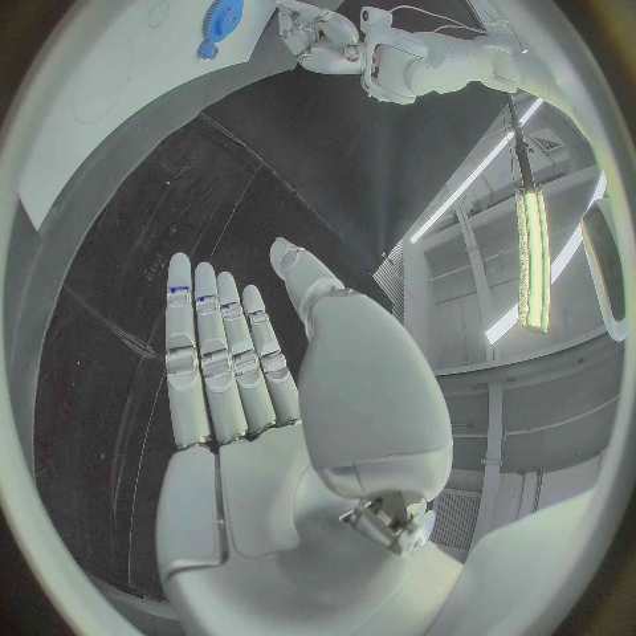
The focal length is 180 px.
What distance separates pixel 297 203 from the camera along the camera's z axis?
0.89 metres

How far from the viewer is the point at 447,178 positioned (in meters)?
0.89

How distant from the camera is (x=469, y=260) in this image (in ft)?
6.48

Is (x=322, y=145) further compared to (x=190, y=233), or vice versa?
(x=322, y=145)

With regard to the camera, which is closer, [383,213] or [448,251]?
[383,213]

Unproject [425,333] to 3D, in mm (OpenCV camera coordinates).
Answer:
(1520, 171, 2111)

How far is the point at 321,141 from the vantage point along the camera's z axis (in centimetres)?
76.3

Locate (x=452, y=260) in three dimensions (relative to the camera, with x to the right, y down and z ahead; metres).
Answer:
(2.170, -0.705, 2.219)

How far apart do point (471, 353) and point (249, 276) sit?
276.0cm

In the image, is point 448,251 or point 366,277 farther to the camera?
point 448,251

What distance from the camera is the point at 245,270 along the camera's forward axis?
0.72 m

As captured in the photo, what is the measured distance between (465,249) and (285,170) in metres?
2.75

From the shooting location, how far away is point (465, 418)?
3.869 feet

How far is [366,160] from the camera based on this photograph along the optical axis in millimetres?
848

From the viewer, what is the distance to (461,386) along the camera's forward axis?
1.26m

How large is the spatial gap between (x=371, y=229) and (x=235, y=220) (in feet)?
2.88

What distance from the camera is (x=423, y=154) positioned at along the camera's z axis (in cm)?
80.5

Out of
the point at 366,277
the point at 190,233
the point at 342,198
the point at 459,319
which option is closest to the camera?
the point at 190,233

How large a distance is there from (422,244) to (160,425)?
3287mm

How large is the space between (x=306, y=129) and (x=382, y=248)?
0.84m

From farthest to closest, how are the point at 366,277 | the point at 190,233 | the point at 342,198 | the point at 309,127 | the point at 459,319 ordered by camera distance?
the point at 459,319 > the point at 366,277 > the point at 342,198 > the point at 309,127 > the point at 190,233

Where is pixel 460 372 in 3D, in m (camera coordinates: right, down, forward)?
(1.345, 0.405, 1.268)

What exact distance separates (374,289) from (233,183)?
3.343ft
